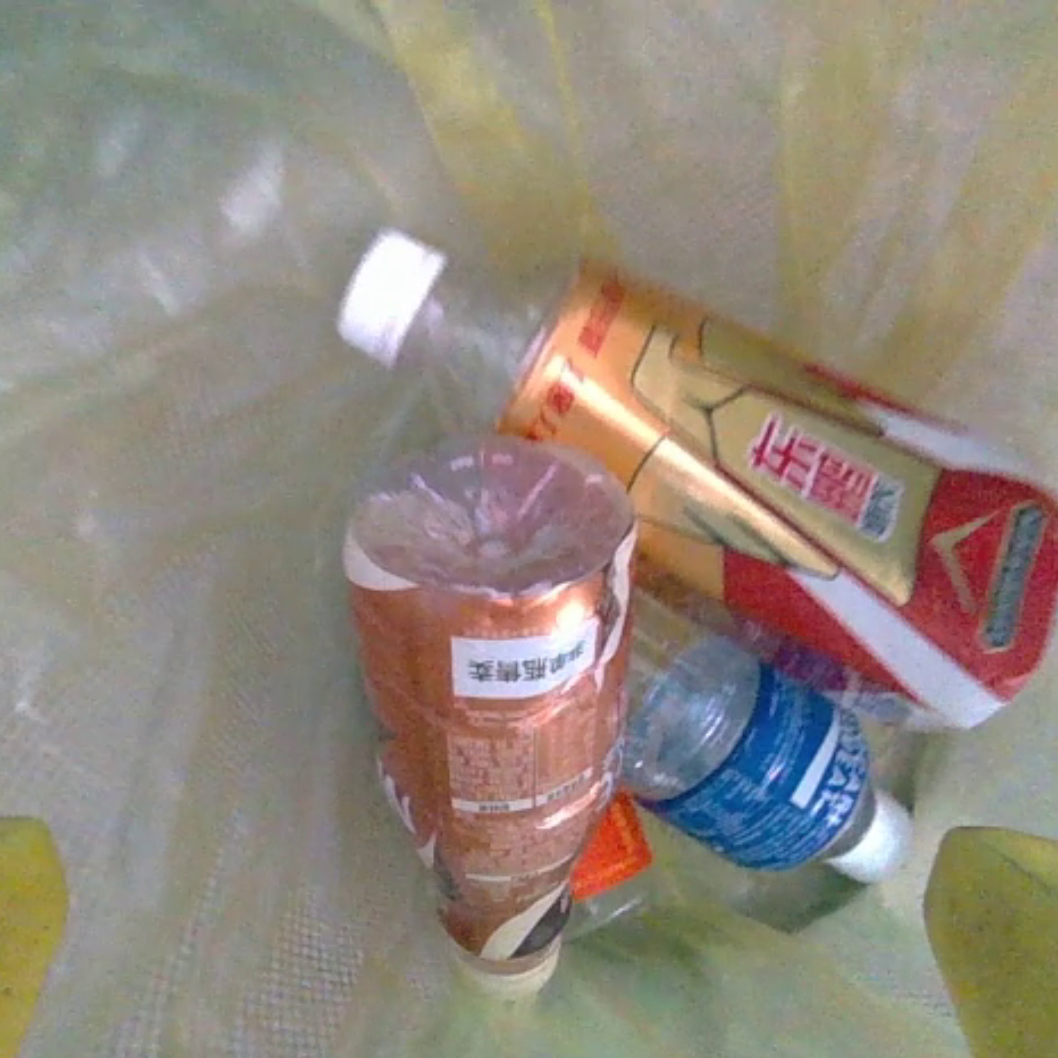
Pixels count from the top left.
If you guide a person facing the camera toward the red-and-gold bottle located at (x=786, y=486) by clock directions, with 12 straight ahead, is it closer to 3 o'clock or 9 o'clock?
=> 9 o'clock
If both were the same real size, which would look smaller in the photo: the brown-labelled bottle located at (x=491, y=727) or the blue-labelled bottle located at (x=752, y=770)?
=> the blue-labelled bottle
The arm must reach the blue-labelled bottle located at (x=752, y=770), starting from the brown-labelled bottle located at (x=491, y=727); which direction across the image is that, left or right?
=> right
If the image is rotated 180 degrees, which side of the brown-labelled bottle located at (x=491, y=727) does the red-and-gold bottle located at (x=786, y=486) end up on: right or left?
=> left
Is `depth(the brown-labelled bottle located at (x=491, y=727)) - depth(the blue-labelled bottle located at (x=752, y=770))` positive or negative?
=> negative
